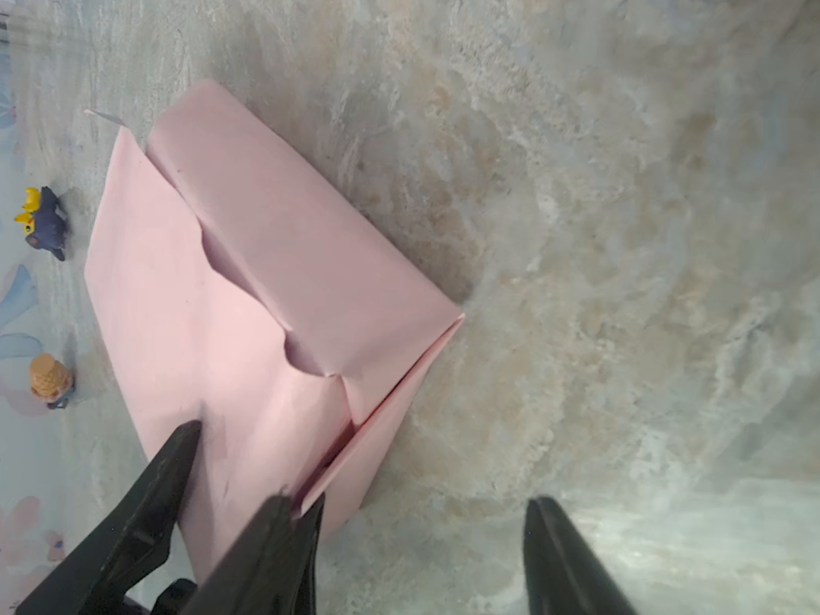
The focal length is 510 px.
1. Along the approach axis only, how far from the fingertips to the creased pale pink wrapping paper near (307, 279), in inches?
3.8 inches.
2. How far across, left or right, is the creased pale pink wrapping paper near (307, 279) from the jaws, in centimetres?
Left: 4.0 centimetres.
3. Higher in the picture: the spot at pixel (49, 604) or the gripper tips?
The gripper tips.
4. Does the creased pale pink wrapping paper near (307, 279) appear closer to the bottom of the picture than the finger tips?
No.
